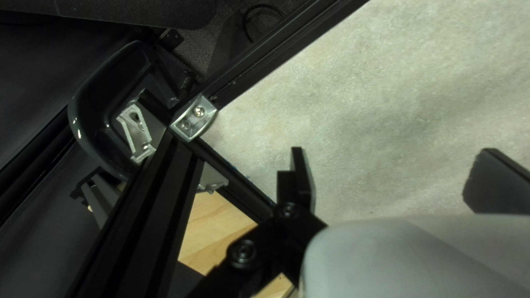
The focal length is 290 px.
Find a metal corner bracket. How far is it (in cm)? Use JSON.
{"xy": [194, 117], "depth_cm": 22.7}
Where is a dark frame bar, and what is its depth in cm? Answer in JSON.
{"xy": [141, 220], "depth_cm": 16.2}
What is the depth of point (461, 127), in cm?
24.3
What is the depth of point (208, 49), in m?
1.122
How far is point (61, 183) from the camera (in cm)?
51.4
